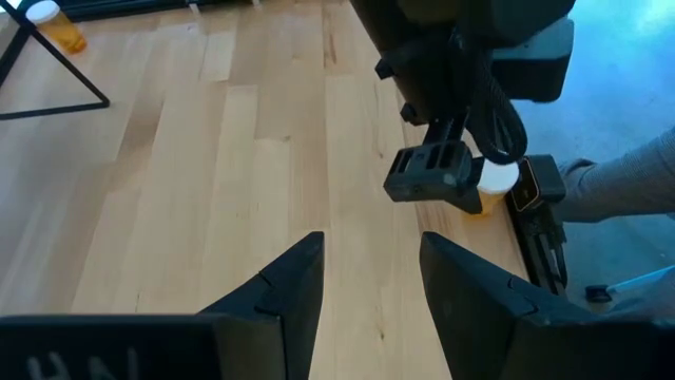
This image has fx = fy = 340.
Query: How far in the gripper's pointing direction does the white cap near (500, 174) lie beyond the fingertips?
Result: about 20 cm
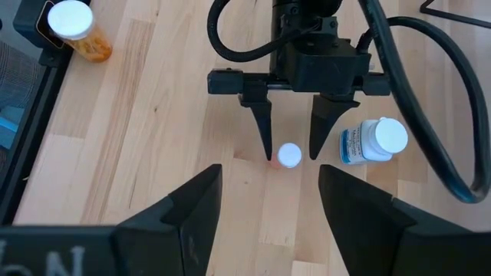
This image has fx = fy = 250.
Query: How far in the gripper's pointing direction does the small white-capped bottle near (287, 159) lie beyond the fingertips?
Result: about 15 cm
